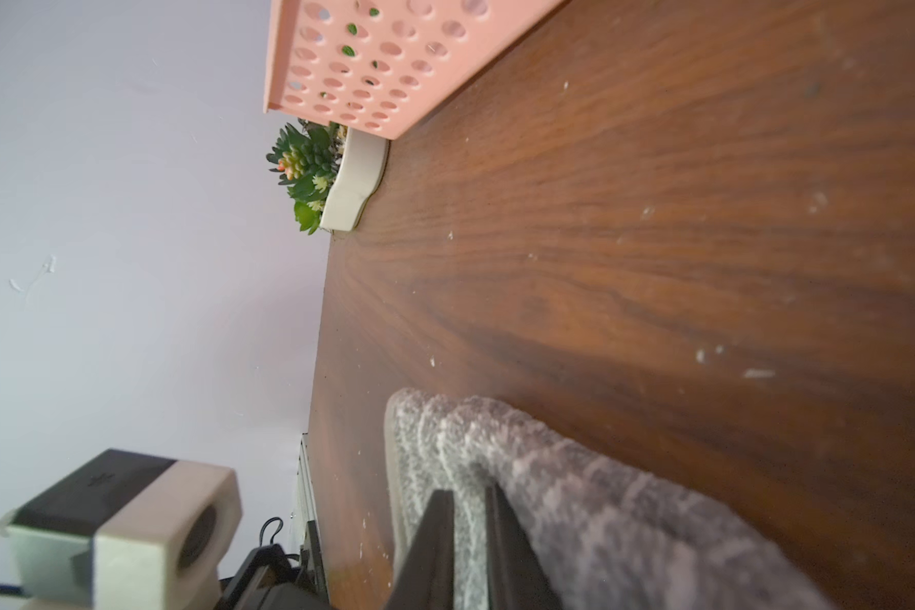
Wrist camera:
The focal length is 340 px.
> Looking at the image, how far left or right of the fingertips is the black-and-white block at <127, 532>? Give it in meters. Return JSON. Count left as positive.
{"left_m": 0.095}
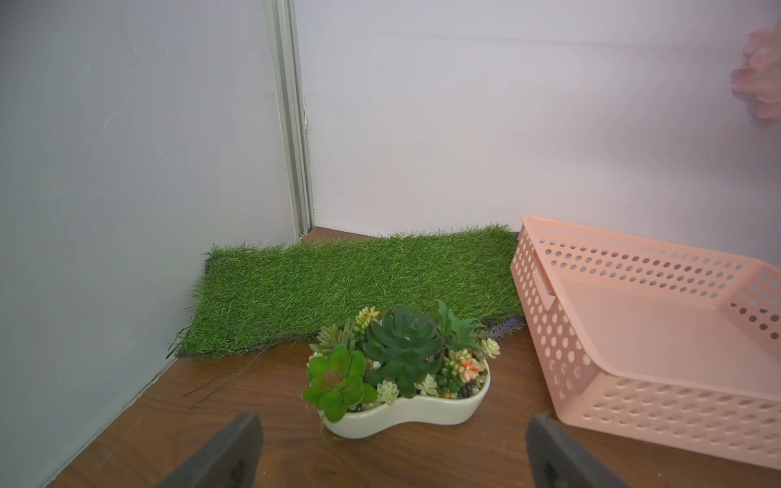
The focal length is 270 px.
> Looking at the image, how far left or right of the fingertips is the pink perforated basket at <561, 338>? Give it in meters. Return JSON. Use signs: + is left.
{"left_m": -0.163}
